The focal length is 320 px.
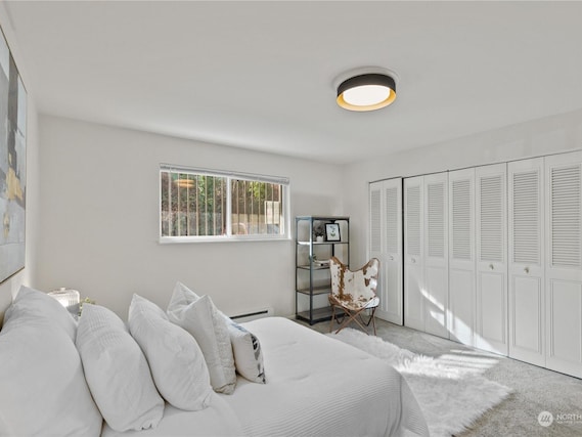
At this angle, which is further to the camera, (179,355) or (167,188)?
(167,188)

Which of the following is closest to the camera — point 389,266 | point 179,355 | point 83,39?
point 179,355

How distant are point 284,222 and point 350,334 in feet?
6.00

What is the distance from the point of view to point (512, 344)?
11.5ft

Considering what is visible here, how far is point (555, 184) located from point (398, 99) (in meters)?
1.88

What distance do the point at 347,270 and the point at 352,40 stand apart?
3351mm

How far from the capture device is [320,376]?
1.82 m

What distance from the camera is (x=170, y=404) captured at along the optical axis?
4.84ft

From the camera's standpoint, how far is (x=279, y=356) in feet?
6.90

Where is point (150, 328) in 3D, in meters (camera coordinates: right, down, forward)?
(-0.68, 0.53, 1.56)

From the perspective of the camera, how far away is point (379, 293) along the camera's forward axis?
4.97 meters

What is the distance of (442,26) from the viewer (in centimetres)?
179

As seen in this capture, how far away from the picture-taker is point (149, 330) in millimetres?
1547

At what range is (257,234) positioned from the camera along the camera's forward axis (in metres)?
4.67

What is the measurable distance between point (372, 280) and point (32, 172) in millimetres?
3947

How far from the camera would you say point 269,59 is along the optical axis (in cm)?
212

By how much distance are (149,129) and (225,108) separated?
1.11 metres

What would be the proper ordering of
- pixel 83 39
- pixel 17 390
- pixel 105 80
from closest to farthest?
pixel 17 390 < pixel 83 39 < pixel 105 80

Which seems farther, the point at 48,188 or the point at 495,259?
the point at 495,259

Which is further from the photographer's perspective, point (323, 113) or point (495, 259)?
point (495, 259)

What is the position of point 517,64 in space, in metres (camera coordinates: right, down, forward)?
(1.53, -1.04, 2.21)

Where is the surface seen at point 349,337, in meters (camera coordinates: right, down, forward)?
(0.73, 1.49, 4.08)

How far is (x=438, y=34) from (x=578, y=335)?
3.07 metres
